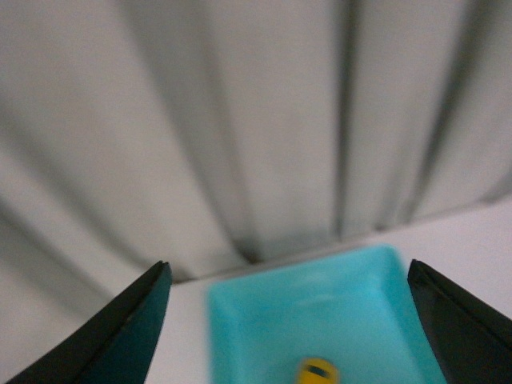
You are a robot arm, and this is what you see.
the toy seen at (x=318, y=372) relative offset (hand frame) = 2.7 inches to the right; 12.3 inches down; 6.0 inches forward.
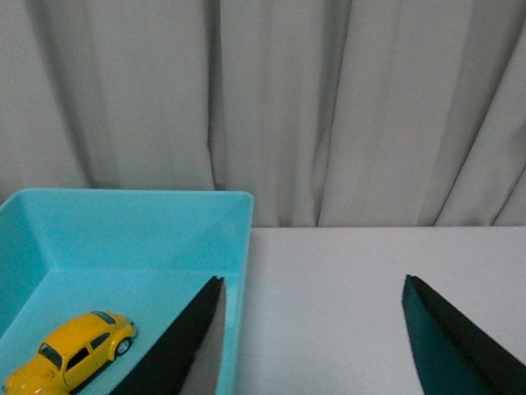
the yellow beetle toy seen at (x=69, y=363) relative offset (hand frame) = 6.3 inches to the left; 8.2 inches down; 5.4 inches forward.
